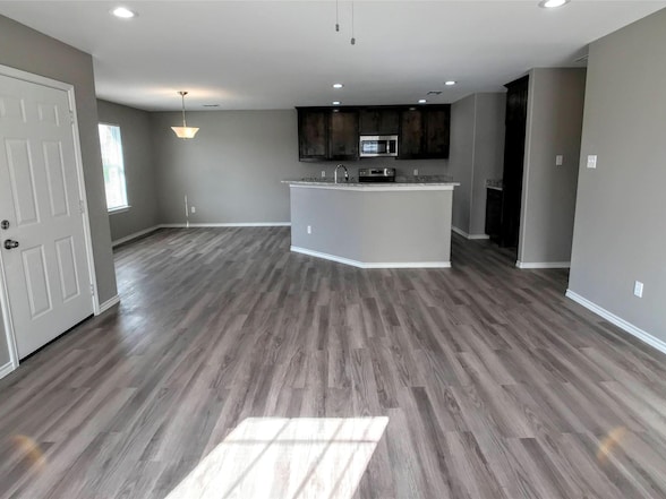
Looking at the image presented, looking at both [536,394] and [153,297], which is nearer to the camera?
[536,394]

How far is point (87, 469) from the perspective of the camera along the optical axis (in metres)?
1.97

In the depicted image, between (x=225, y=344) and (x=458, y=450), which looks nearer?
(x=458, y=450)

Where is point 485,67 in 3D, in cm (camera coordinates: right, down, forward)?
(178, -214, 490)

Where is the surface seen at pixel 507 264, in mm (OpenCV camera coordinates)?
(2347, 197, 5609)

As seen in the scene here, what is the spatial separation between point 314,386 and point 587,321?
2551 millimetres

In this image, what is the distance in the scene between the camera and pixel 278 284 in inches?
194

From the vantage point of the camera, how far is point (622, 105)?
11.5ft

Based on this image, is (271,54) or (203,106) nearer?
(271,54)

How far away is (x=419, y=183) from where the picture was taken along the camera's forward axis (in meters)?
5.36

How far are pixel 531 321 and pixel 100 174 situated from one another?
14.0 ft

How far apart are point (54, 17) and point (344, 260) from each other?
4011mm

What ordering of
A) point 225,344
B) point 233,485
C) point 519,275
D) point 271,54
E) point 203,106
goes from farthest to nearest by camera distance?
point 203,106 → point 519,275 → point 271,54 → point 225,344 → point 233,485

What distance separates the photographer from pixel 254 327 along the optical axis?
365 centimetres

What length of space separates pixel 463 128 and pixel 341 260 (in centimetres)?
359

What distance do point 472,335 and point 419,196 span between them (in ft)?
8.03

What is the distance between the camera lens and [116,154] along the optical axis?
24.9 ft

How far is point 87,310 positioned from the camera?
3889mm

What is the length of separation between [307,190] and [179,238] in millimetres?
3140

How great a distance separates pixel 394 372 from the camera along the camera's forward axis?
2.83 m

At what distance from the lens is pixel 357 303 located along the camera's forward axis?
4.21 m

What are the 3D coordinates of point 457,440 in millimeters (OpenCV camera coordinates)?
(629, 972, 2124)

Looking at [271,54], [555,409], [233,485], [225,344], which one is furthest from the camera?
[271,54]
